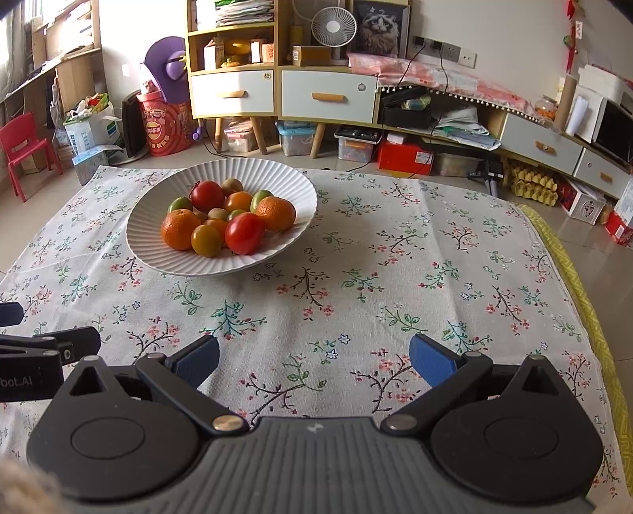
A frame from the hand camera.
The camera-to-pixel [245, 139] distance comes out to 46 in.
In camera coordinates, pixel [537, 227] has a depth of 14 in.
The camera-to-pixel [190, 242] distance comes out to 10 in.
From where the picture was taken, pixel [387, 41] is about 38 in away.
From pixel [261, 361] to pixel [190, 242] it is 5 in.
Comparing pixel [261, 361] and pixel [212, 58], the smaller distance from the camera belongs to pixel [261, 361].
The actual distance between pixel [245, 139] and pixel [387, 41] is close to 30 in.
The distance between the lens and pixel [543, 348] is 8 in.
